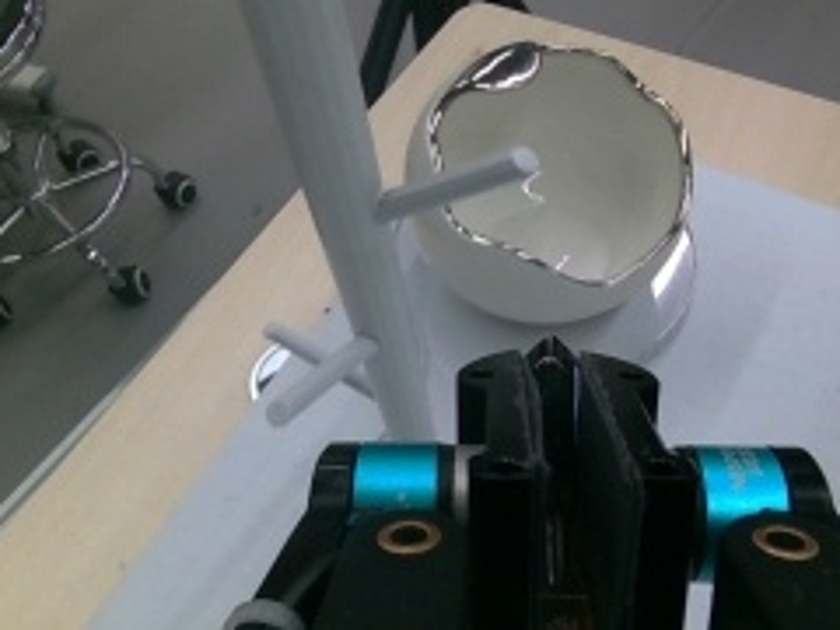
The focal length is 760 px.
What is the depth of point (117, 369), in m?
1.17
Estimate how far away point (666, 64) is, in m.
0.54
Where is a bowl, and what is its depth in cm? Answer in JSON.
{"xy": [544, 222], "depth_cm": 39.7}
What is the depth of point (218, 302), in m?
0.45
